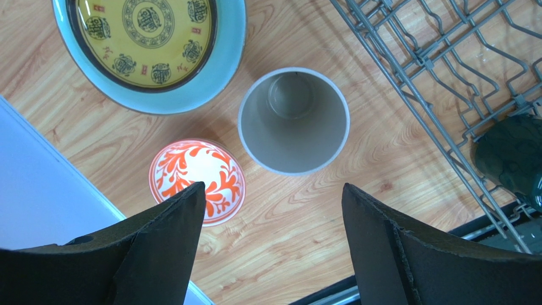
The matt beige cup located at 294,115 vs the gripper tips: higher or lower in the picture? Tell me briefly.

In the picture, the matt beige cup located at 294,115 appears higher than the gripper tips.

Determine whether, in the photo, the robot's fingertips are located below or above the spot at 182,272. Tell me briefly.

The robot's fingertips appear above the spot at 182,272 in the photo.

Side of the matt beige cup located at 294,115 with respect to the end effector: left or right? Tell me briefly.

Right, I think.

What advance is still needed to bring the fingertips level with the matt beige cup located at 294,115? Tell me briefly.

176 mm.

